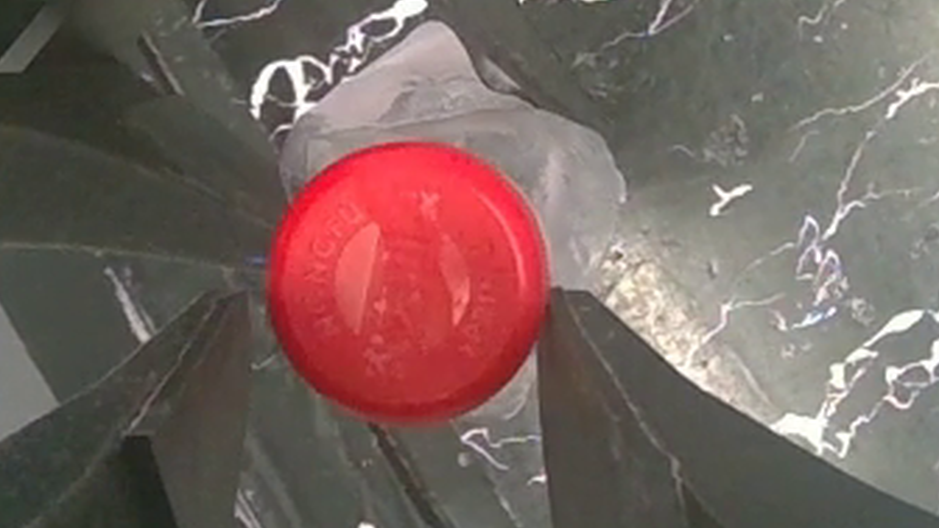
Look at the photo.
breadth of the red cap at x=409, y=241: 3.1cm
the red cap at x=409, y=241 distance from lens: 13.4cm
